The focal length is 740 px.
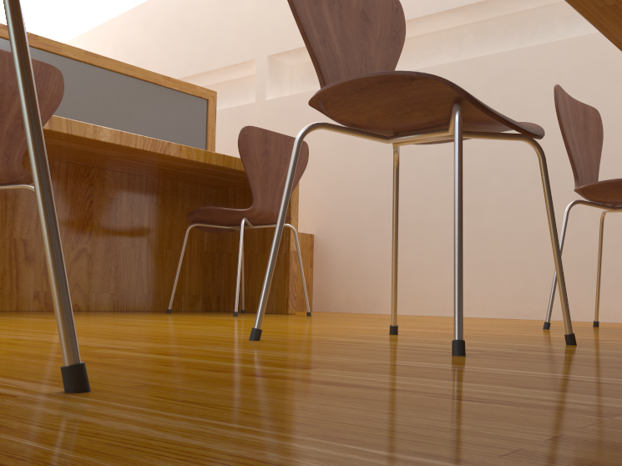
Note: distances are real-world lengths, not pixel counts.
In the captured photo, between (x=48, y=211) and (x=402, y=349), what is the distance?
64 cm

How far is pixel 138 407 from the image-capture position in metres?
0.45

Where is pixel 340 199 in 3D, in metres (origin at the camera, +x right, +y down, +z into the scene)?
(0.15, -0.18, 3.91)

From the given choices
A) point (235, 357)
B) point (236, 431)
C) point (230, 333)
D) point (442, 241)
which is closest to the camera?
point (236, 431)

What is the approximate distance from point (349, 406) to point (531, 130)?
2.68 feet

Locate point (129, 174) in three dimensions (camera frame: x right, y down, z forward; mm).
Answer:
(-738, -235, 3023)

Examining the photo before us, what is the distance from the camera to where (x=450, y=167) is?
3.52m

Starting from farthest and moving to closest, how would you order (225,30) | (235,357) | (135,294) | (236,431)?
(225,30) → (135,294) → (235,357) → (236,431)

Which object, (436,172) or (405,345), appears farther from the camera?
(436,172)

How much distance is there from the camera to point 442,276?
11.5 ft

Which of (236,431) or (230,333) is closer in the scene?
(236,431)

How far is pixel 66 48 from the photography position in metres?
2.86

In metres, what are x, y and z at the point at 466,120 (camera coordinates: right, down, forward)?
(0.25, -0.18, 1.19)

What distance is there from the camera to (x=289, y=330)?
1.58 meters

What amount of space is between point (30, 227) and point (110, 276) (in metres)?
0.39

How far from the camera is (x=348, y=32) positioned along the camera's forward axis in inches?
54.3

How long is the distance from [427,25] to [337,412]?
360 centimetres

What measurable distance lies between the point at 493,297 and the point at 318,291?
1.00 meters

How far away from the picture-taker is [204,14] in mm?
4709

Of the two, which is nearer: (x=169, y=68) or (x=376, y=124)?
(x=376, y=124)

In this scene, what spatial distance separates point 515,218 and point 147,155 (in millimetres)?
1642

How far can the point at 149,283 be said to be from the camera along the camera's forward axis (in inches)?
121

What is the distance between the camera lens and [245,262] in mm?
3252
